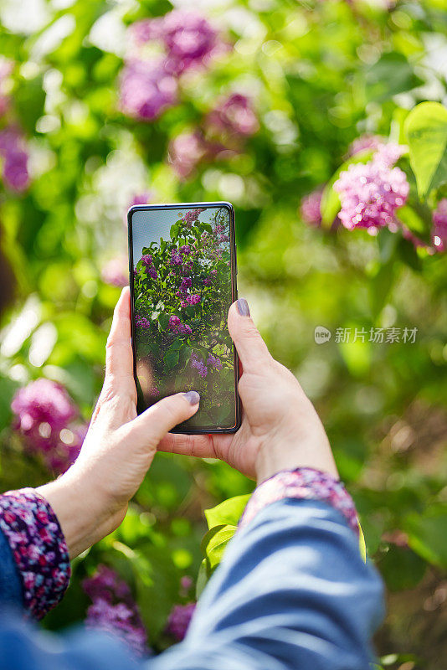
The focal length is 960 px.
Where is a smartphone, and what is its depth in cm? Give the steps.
Position in the image: (184, 309)
Endpoints: (174, 205), (197, 431)
Apparent size = √((197 − 174)² + (431 − 205)²) = 227 px
Actual size ≈ 16.3 cm
Distance = focal length × actual size / apparent size = 960 × 16.3 / 227 = 68.9 cm
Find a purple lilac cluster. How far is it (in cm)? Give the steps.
Position in the image: (167, 67)
Endpoints: (125, 113), (199, 14)
Apparent size = √((199 − 125)² + (113 − 14)²) = 124 px
Actual size ≈ 13.0 cm
Distance = focal length × actual size / apparent size = 960 × 13.0 / 124 = 100.6 cm
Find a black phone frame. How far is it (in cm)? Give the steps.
Position in the image: (233, 298)
Endpoints: (171, 203), (213, 432)
Apparent size = √((213 − 171)² + (432 − 203)²) = 233 px
Actual size ≈ 16.6 cm
Distance = focal length × actual size / apparent size = 960 × 16.6 / 233 = 68.4 cm
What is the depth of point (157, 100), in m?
1.01
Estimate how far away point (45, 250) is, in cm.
116.5
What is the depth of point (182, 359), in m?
0.69
